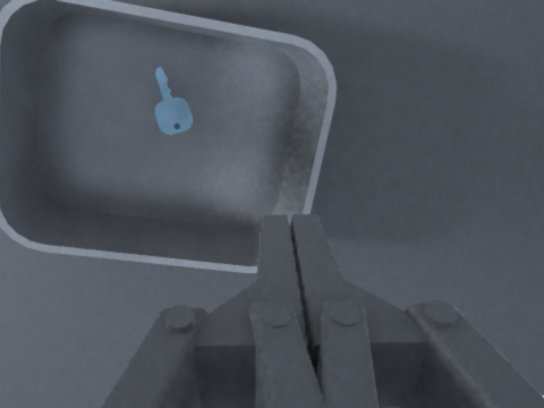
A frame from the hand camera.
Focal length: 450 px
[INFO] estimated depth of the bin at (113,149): 285 mm.
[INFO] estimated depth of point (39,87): 265 mm.
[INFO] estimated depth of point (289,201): 287 mm.
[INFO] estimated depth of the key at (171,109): 281 mm.
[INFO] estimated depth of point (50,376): 331 mm.
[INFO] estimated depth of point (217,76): 283 mm.
